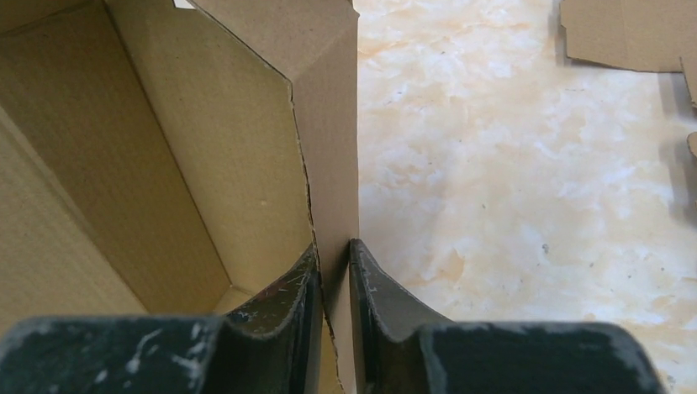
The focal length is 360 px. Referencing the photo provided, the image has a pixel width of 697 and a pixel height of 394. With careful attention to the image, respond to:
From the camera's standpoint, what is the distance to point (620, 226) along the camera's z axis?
8.61 inches

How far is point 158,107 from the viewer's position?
0.162m

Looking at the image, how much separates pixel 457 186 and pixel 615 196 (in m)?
0.096

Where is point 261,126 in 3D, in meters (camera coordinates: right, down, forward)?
(-0.034, -0.028, 0.143)

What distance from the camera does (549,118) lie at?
26.1 centimetres

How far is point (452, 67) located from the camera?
0.298 meters

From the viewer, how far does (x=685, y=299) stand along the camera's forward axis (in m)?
0.196

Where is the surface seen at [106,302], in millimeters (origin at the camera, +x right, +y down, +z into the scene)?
(-112, 49, 165)

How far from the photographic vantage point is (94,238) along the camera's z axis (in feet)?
0.500

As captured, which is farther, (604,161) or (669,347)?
(604,161)

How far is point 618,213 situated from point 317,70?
22.1 cm

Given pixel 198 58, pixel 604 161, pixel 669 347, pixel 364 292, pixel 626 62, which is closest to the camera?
pixel 364 292

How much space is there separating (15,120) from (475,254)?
0.751 feet

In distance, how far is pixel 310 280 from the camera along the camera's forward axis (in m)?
0.105

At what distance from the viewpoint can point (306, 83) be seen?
0.297ft

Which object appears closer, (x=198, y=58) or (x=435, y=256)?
(x=198, y=58)

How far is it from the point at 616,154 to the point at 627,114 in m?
0.035

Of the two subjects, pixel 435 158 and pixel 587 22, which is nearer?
pixel 435 158

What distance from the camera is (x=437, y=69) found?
30.1 centimetres

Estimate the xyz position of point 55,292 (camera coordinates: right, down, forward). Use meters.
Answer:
(-0.123, 0.040, 0.151)

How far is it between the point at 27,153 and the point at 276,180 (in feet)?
0.291

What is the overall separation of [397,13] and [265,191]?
0.844 ft

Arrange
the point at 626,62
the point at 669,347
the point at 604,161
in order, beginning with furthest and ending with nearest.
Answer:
the point at 626,62 → the point at 604,161 → the point at 669,347
